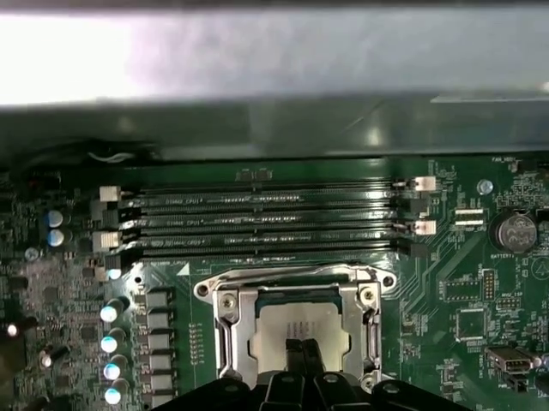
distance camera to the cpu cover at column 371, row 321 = 0.17m
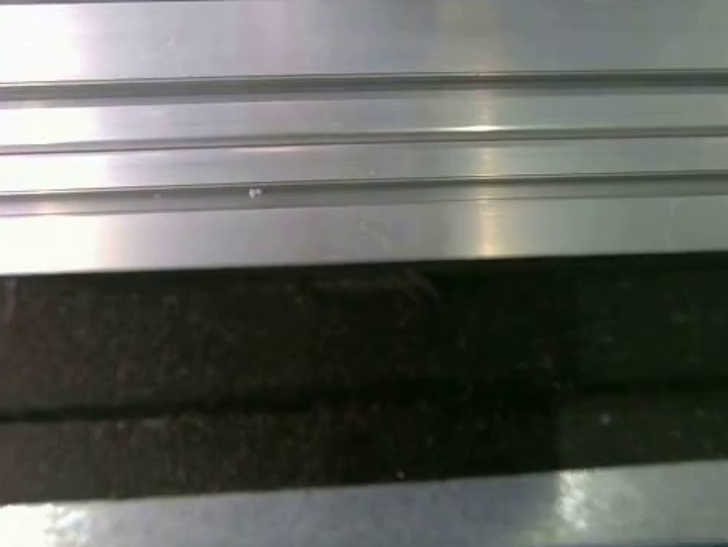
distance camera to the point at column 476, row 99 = 0.23m
